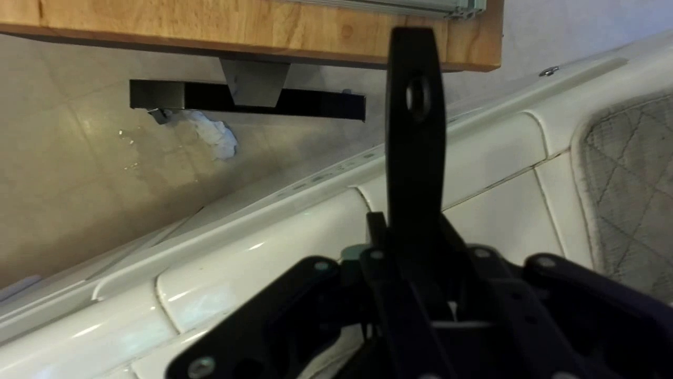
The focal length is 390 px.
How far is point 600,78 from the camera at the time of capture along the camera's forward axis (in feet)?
1.083

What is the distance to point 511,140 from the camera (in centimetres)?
30.4

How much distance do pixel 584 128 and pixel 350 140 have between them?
3.117 ft

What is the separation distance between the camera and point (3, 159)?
1050mm

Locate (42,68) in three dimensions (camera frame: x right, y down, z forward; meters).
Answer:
(-0.815, -0.339, 1.060)

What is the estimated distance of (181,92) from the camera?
1.007 meters

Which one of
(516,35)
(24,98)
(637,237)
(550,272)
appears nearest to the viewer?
(550,272)

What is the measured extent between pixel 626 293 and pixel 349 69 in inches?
45.89

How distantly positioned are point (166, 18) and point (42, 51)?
0.934 metres

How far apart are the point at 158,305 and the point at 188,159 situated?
96.2cm

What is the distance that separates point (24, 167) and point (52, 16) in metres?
0.900

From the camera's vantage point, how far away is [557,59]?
4.404 feet

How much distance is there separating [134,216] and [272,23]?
0.911m

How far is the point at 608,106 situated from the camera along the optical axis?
316 mm

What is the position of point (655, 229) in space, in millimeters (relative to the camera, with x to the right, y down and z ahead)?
(270, 32, 329)

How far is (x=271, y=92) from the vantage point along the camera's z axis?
30.70 inches

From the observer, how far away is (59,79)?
1069 mm

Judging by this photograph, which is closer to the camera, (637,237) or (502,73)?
(637,237)

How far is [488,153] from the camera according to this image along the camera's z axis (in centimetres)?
30.1

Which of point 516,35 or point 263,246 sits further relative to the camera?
point 516,35

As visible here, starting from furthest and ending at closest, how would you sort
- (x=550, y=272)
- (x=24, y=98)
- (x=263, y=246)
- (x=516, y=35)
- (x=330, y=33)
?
(x=516, y=35) > (x=24, y=98) > (x=330, y=33) > (x=263, y=246) > (x=550, y=272)

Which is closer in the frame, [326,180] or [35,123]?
[326,180]

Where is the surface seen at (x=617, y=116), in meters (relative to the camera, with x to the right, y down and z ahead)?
(0.225, -0.061, 0.311)
